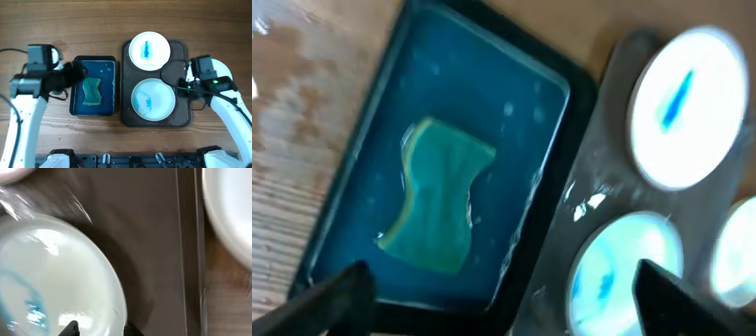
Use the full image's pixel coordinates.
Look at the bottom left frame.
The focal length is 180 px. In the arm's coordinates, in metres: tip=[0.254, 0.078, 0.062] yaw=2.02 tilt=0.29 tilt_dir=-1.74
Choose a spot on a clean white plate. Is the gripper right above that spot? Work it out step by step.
Clean white plate: pixel (249, 213)
Where the gripper would land: (120, 281)
Gap right in the image ≈ 0.089 m
Gap up in the image ≈ 0.059 m
Image right, in the arm's axes = (cos(yaw), sin(yaw)) = (cos(2.02), sin(2.02)) = (-0.434, 0.901)
Image up, in the arm's axes = (-sin(yaw), cos(yaw)) = (-0.901, -0.434)
Move = gap right × image right + gap up × image up = 0.089 × (-0.434, 0.901) + 0.059 × (-0.901, -0.434) = (-0.092, 0.055) m
New position = tip + move = (0.254, 0.078) + (-0.092, 0.055) = (0.162, 0.133) m
Length of the move = √((-0.092)² + 0.055²) = 0.107 m
Lined up (within 0.02 m)? 0.107 ≥ 0.02, so no
